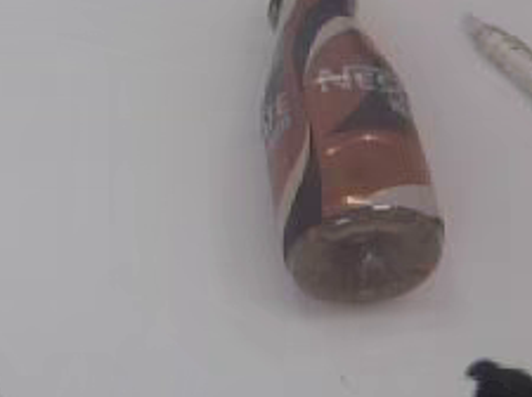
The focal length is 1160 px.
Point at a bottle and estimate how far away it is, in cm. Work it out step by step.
Position in the image: (358, 211)
Endpoints: (266, 150), (410, 113)
Size in the image = sqrt((410 - 266)^2 + (150 - 113)^2) = 149 px
True size: about 5.4 cm
Depth = focal length * true size / size in the image = 1160 * 5.4 / 149 = 42.0 cm
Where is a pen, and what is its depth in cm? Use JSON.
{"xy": [500, 46], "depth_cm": 49.5}
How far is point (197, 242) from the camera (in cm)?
45.0
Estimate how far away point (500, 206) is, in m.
0.453
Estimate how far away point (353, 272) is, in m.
0.407
